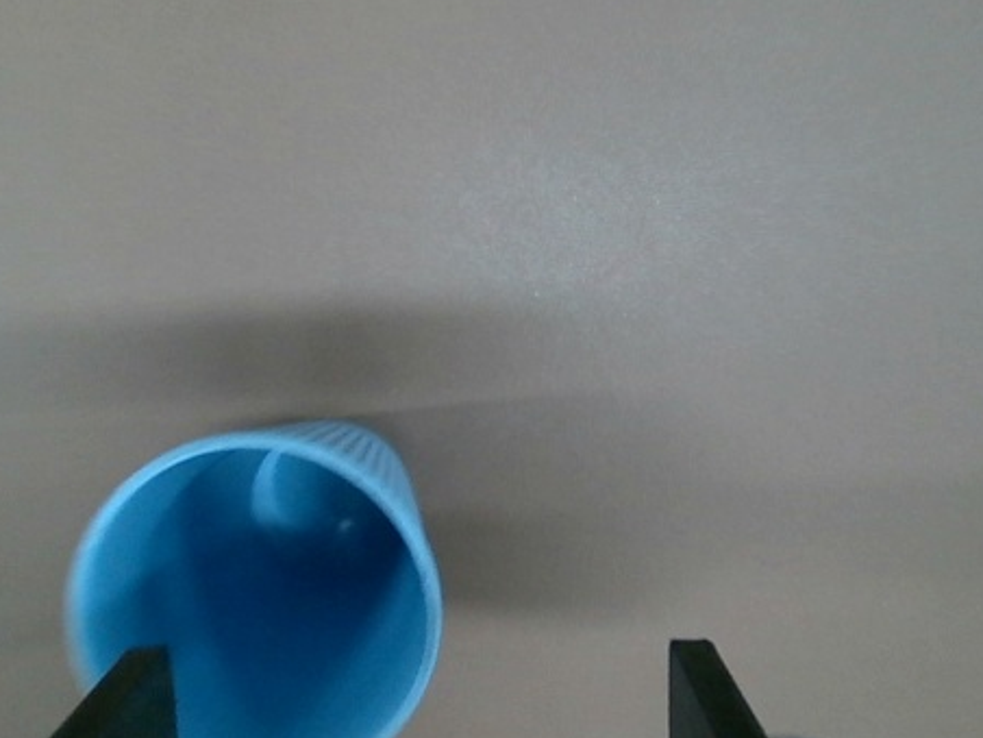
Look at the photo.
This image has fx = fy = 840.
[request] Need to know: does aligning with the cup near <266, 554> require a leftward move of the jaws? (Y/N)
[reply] Y.
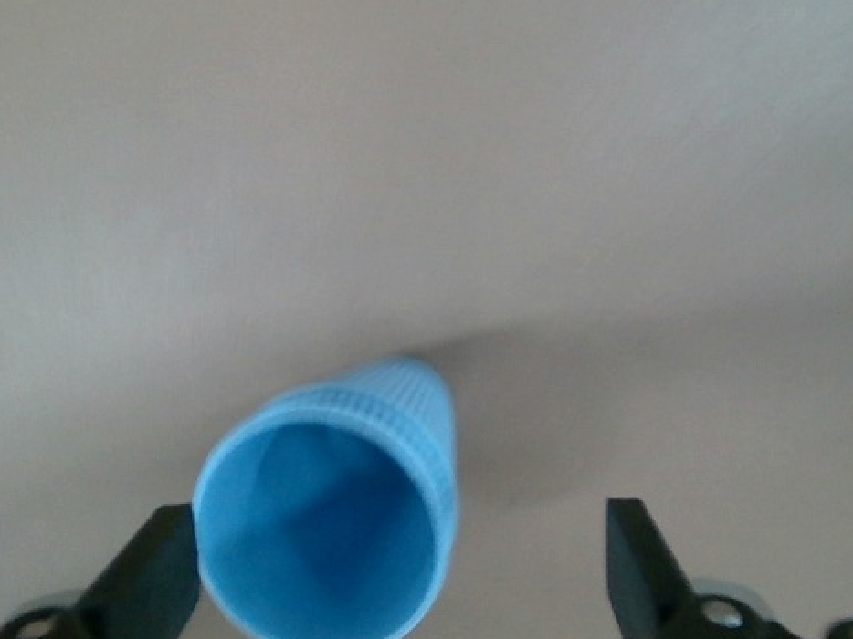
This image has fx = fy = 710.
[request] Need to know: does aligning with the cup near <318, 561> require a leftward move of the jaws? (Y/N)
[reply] Y.
